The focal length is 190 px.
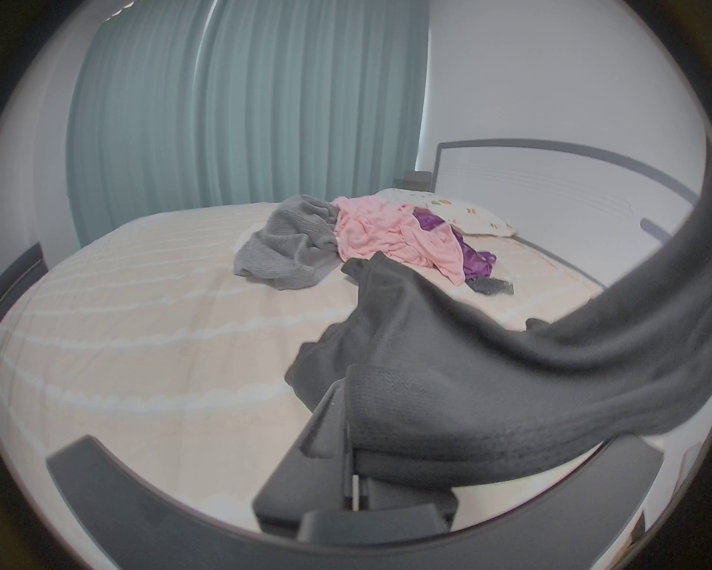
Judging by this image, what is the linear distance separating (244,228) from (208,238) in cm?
11.2

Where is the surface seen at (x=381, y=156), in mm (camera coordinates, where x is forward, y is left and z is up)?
(1328, -205, 1005)

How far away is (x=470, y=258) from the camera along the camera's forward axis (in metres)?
0.357

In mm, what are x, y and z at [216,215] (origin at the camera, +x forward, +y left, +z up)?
(653, 564, 283)

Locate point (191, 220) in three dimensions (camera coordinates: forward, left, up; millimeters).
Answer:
(587, 639, 251)

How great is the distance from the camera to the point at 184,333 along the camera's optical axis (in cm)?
15.5

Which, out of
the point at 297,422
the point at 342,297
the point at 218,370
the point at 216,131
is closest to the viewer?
the point at 297,422

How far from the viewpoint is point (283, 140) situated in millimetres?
1077

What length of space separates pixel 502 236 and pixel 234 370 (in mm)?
923

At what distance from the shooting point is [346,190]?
1.397 meters

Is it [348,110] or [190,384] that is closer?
[190,384]

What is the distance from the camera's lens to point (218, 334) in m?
0.163

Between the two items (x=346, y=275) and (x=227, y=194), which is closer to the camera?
(x=346, y=275)

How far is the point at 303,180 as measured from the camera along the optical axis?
4.158 feet

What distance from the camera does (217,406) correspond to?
0.349ft

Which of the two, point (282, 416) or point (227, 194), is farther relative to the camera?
point (227, 194)

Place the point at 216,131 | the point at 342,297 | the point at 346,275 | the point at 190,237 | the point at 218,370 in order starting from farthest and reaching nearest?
the point at 216,131 > the point at 190,237 > the point at 346,275 > the point at 342,297 > the point at 218,370

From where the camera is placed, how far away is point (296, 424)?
10.8cm

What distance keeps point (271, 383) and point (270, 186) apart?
145.0 cm

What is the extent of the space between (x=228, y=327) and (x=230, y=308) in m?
0.033

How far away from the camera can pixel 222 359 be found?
0.464 feet

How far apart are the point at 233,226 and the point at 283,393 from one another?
0.549 m

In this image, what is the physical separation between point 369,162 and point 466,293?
55.98 inches
